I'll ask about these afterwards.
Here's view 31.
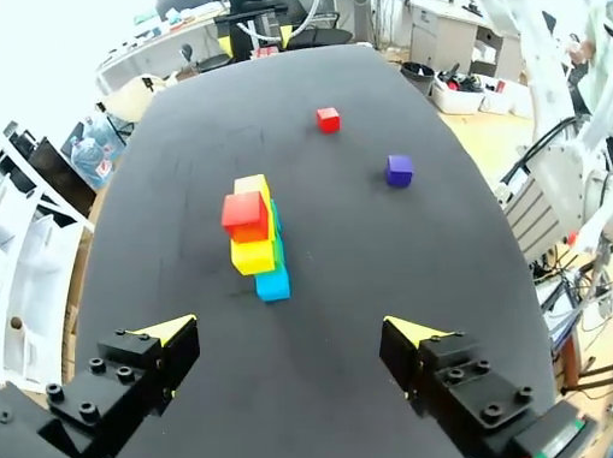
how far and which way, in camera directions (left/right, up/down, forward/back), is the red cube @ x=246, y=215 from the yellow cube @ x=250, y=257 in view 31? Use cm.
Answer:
0.2 centimeters left, 3.3 centimeters up and 1.4 centimeters back.
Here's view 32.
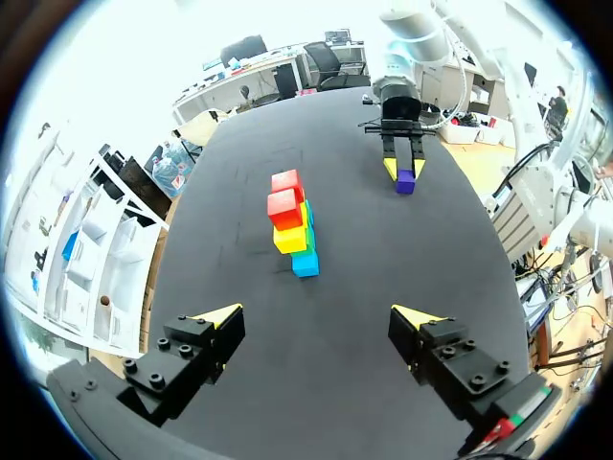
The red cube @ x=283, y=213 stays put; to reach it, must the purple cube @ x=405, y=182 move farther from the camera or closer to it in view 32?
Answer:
Closer.
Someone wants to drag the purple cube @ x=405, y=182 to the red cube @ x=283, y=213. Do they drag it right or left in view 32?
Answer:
Left.
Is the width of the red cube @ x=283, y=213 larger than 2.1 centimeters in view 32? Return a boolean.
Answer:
True
